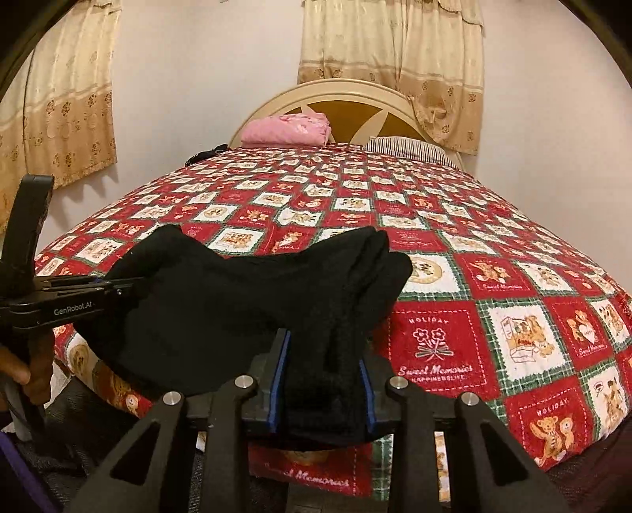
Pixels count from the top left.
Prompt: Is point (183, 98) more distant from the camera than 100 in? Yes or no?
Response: no

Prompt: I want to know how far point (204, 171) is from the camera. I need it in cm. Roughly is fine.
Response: roughly 87 cm

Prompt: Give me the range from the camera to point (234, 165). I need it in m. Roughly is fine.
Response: roughly 0.93 m

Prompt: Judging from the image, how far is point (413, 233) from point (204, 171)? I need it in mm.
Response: roughly 886 mm

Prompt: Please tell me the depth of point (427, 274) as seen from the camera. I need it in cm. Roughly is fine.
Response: roughly 23 cm

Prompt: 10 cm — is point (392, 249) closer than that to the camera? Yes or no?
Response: no

